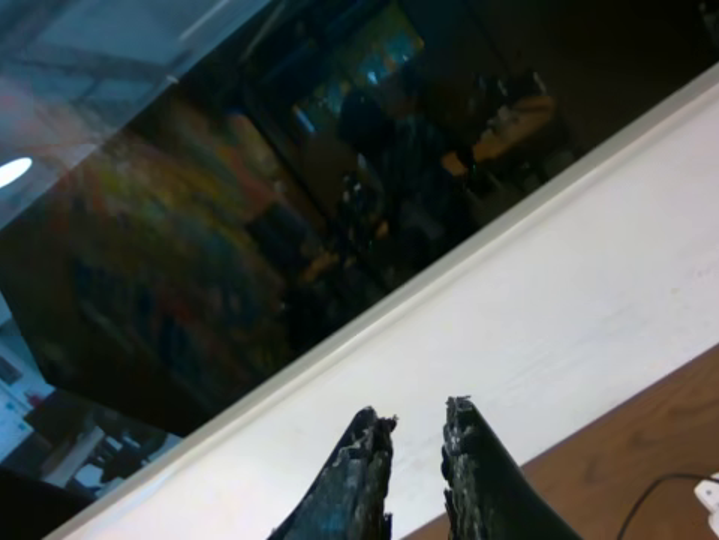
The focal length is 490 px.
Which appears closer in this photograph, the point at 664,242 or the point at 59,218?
the point at 664,242

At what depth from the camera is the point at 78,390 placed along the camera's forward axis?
3.656 ft

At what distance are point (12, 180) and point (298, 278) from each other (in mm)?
636

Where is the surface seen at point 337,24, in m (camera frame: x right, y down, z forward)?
(-0.041, -0.478, 0.951)

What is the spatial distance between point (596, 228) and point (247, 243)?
0.70 meters

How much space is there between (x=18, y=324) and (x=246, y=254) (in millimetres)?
520

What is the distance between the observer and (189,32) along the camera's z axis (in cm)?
98.5

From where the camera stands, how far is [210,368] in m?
1.13

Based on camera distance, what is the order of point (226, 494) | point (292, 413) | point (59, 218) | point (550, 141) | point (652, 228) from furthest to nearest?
1. point (59, 218)
2. point (550, 141)
3. point (226, 494)
4. point (292, 413)
5. point (652, 228)

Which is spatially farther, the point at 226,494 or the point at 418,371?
the point at 226,494

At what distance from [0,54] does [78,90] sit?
0.516ft

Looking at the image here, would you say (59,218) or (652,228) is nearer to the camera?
(652,228)

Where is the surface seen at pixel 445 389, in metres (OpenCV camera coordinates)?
(0.139, 0.191, 0.772)

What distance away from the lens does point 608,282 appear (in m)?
0.71

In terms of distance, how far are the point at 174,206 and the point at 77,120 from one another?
0.26 m

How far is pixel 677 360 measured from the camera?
2.437ft

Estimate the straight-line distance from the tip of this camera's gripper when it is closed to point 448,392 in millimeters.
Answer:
711

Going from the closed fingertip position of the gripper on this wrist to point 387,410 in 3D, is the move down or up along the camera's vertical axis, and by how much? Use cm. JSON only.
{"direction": "down", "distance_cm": 19.2}

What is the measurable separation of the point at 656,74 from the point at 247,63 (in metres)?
0.79

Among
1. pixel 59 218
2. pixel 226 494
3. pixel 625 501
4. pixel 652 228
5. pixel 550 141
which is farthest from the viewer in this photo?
pixel 59 218

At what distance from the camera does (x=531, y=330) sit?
73.8cm

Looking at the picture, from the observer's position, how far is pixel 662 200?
2.217 ft

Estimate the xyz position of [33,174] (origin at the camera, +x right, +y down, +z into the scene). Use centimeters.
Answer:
(-68.7, -20.2, 108.2)

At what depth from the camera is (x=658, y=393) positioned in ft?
2.42

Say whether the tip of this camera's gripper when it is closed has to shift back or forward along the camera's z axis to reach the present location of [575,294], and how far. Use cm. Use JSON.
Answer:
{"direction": "forward", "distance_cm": 62.5}

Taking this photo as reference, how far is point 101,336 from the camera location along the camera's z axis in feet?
3.72

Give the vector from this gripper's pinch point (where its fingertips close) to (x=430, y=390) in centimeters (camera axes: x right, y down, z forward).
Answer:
(10.8, 15.9, 67.9)
